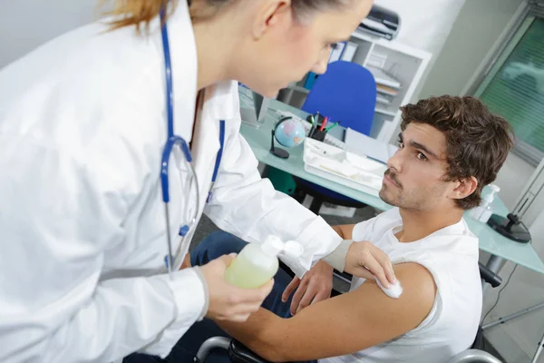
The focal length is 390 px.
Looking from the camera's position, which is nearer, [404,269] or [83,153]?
[83,153]

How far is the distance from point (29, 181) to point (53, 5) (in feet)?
5.55

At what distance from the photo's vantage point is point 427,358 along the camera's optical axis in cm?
106

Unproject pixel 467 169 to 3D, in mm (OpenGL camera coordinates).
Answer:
(623, 39, -1258)

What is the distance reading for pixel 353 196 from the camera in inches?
66.8

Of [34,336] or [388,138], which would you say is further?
[388,138]

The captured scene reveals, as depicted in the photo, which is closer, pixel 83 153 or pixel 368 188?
pixel 83 153

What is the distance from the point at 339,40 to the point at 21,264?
1.88 ft

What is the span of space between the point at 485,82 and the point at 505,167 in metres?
0.97

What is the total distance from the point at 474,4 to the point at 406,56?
797 millimetres

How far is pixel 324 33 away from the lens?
0.63m

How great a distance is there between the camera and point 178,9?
62 centimetres

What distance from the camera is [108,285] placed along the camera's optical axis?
0.63 meters

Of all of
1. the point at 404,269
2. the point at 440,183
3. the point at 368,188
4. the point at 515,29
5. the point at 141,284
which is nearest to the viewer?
the point at 141,284

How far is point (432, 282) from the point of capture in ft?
3.28

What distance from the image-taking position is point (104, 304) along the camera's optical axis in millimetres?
595

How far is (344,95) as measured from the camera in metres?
2.71

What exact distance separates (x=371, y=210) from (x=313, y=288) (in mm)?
2581

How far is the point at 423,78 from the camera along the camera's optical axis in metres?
3.75

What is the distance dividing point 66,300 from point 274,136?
55.6 inches

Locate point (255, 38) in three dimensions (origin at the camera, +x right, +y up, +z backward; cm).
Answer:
(-3, 22, -62)

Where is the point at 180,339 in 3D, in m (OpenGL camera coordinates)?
(-0.26, -0.45, -1.13)

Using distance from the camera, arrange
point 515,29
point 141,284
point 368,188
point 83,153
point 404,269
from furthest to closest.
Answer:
point 515,29, point 368,188, point 404,269, point 141,284, point 83,153
